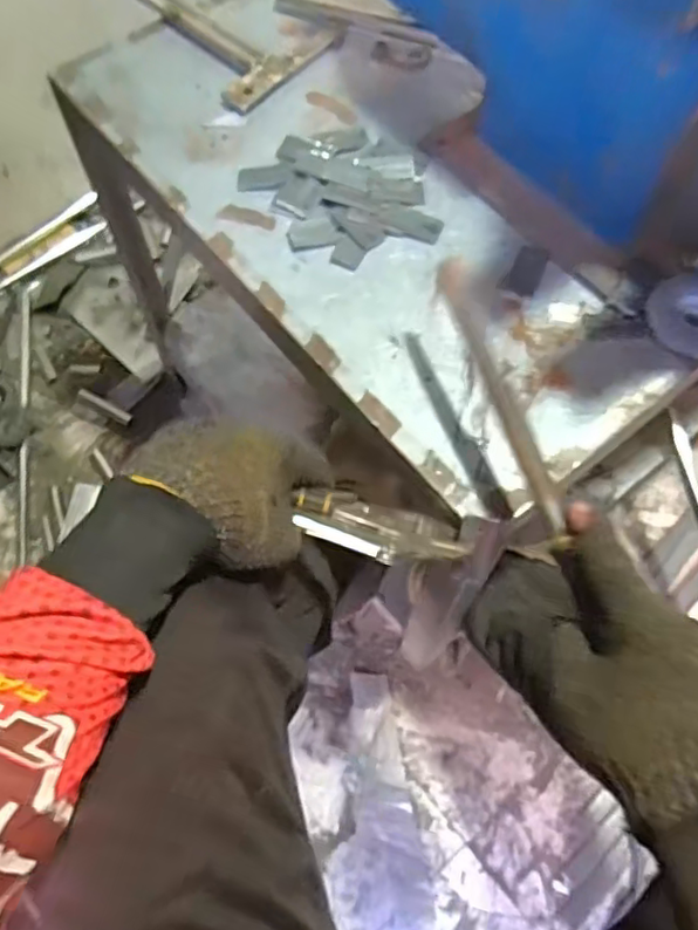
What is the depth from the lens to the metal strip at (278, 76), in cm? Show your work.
Edges: (226, 109), (327, 30)
Physical size parallel to the image plane ~ 12.1 cm
Size in the image = sqrt((327 - 226)**2 + (109 - 30)**2) = 128 px
Focal length ~ 720 px
Distance = focal length * physical size / size in the image = 720 * 12.1 / 128 = 68.1 cm
